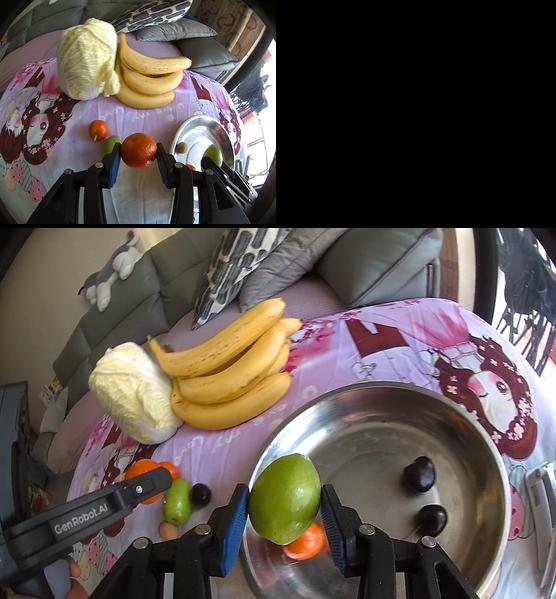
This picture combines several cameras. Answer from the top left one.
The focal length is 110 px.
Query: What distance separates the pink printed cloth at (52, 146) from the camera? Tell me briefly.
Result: Depth: 16.0 cm.
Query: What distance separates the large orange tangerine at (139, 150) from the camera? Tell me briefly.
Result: Depth: 9.9 cm.
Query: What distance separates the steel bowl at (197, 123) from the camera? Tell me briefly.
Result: Depth: 23.3 cm.
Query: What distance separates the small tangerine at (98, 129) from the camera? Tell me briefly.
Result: Depth: 17.2 cm.
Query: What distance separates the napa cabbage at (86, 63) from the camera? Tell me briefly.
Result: Depth: 11.7 cm.
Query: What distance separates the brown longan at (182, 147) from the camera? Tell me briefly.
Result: Depth: 19.8 cm.
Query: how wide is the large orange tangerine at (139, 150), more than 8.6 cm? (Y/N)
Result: N
